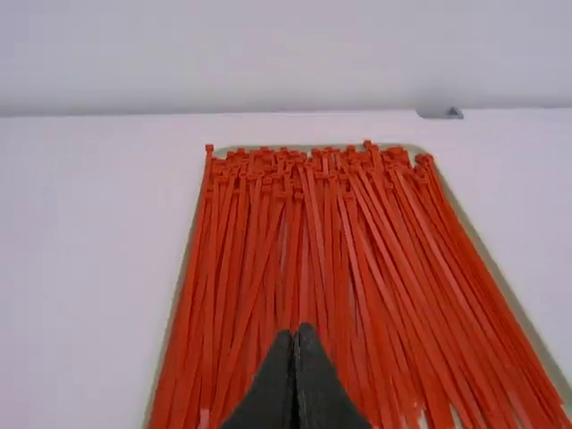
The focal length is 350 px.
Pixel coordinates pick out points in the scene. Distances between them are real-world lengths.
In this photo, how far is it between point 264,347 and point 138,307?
4.14 inches

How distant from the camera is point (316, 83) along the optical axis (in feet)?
1.701

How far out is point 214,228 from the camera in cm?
31.6

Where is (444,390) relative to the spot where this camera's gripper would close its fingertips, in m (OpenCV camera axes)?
(0.095, 0.074, 0.124)

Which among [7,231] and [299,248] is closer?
[299,248]

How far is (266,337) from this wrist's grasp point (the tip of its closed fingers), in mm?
154

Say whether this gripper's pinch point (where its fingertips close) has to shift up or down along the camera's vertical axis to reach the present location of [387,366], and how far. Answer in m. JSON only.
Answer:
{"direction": "down", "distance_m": 0.063}

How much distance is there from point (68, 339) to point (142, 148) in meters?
0.258

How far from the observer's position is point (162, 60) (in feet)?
1.592

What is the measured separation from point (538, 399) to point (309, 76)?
0.455m

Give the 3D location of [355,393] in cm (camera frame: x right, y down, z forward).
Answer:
(3.8, 10.9, 21.5)

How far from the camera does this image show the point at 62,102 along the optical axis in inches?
20.21

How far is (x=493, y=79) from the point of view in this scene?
52.7 centimetres

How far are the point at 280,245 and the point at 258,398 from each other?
0.246m

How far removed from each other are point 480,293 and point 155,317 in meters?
0.250

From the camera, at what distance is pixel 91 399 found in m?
0.216

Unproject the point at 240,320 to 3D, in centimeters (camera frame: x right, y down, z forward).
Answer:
(-3.8, 7.3, 25.0)

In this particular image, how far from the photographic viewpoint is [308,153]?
1.384ft

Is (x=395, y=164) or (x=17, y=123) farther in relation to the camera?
(x=17, y=123)

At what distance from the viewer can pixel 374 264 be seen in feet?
0.944

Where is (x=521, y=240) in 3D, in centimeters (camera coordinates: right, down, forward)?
(21.4, 2.2, 32.5)

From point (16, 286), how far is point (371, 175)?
1.099 feet

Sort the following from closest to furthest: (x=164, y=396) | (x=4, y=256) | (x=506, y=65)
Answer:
(x=164, y=396) → (x=4, y=256) → (x=506, y=65)

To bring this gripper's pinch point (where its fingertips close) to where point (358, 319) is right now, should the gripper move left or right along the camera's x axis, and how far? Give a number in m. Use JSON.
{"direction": "right", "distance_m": 0.047}

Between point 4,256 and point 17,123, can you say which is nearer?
point 4,256

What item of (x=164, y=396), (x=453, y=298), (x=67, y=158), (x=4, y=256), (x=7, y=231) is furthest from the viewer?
(x=67, y=158)

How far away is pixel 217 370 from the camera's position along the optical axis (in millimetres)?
227
